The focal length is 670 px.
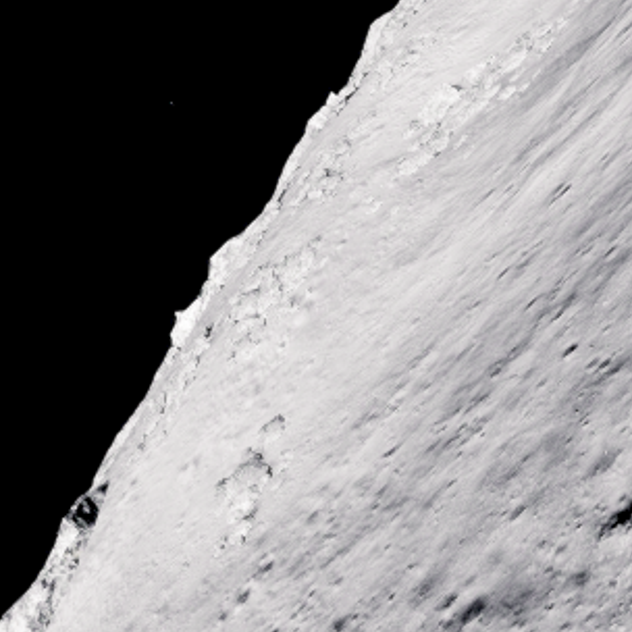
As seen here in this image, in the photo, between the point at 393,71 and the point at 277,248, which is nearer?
the point at 277,248

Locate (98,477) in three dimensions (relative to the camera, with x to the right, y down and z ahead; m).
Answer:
(-16.52, 11.69, 52.23)

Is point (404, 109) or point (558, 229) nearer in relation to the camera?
point (558, 229)

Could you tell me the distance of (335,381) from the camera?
26.3m

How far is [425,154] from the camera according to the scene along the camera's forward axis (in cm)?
3201

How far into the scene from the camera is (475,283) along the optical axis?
20.8 meters

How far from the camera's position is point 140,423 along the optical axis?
4858 centimetres

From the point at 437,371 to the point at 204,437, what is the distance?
58.4 feet

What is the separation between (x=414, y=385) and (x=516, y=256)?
472 centimetres

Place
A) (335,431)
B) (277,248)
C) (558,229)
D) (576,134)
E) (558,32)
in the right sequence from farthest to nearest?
1. (277,248)
2. (558,32)
3. (335,431)
4. (576,134)
5. (558,229)

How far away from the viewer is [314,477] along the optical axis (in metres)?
22.8

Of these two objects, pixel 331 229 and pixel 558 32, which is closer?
pixel 558 32

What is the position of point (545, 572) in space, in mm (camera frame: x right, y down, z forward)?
(3160, 3433, 10358)

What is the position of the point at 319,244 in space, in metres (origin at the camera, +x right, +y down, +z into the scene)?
(0.14, -4.04, 35.56)

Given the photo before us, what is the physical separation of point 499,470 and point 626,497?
355cm

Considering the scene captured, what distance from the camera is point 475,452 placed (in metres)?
14.6

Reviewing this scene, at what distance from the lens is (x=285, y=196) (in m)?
49.1

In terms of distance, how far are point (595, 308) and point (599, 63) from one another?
45.1ft

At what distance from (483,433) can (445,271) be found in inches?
394

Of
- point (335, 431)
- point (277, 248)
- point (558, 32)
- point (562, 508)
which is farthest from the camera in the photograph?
point (277, 248)

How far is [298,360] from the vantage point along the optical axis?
30269mm

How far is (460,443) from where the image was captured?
607 inches

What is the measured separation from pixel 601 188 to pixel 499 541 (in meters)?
9.27
